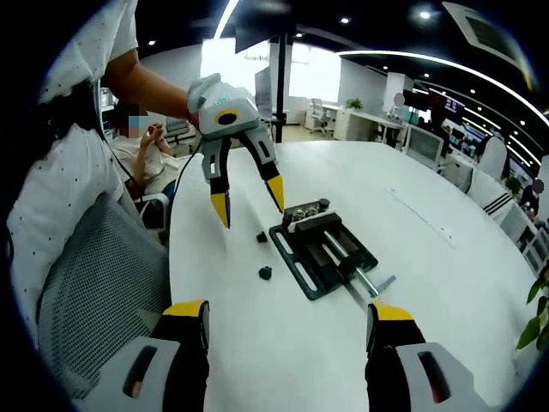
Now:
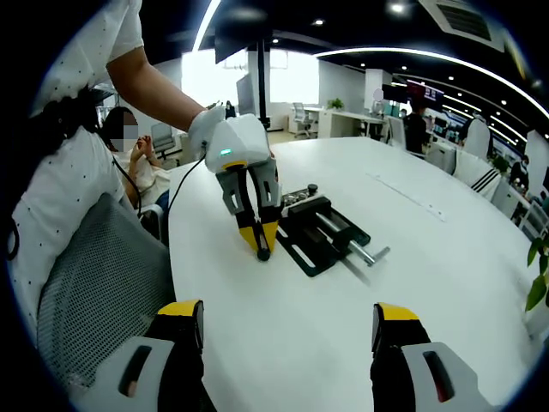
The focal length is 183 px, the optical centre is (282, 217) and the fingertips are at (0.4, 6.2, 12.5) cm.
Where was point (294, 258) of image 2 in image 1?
[296, 278]
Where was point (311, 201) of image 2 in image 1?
[321, 217]
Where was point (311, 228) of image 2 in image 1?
[317, 244]
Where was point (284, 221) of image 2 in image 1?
[290, 235]
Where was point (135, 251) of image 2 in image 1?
[132, 254]
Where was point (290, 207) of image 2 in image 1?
[298, 222]
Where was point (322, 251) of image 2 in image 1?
[326, 274]
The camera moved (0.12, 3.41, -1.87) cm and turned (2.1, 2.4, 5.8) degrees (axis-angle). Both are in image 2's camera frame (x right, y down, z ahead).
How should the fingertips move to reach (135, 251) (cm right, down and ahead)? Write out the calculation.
Match in image 1: (132, 254)
Lens distortion: too large to triangulate
Estimated depth ≈ 21.5 cm
Right of the camera ≈ -23.2 cm
Down from the camera ≈ 5.3 cm
Offset = (right, down, depth) - fingertips = (-23.2, 5.3, 21.5) - (0.4, 6.2, 12.5) = (-23.6, -0.9, 9.0) cm
If I closed now, would that point be between the fingertips? no
